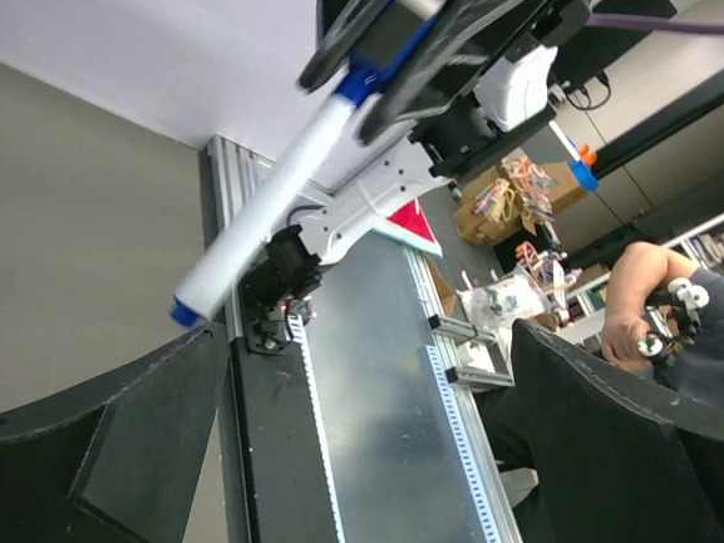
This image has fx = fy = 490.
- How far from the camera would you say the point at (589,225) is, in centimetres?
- The depth of the point at (589,225) is 453.8 centimetres.
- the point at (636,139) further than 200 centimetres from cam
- yes
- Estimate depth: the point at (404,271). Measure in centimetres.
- The range from the camera to the point at (404,271) is 113.6 centimetres.
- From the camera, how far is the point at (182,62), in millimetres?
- Seen from the camera, the point at (182,62) lies at a depth of 729 millimetres.
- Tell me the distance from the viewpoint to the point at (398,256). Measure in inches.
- From the lens, the point at (398,256) is about 45.4 inches away.
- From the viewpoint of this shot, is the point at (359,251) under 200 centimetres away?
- yes
